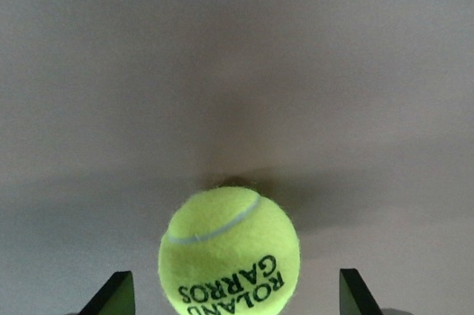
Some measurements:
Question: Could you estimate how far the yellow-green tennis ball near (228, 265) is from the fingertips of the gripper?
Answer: The fingertips are 3.4 cm from the yellow-green tennis ball near (228, 265).

